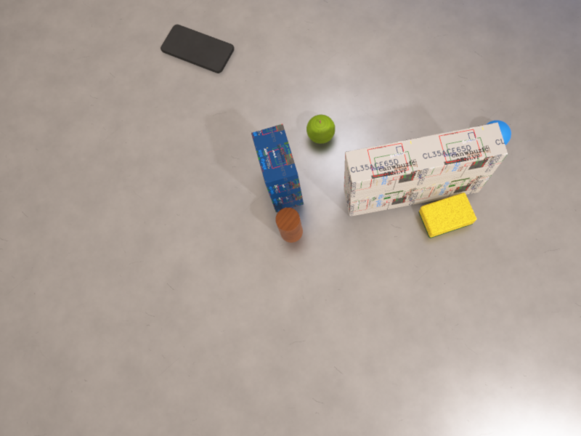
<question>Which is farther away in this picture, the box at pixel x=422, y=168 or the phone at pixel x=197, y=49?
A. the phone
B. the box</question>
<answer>A</answer>
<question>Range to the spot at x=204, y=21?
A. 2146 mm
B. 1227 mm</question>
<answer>B</answer>
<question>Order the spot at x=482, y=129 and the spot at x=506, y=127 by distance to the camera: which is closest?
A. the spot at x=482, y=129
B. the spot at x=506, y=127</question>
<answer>A</answer>
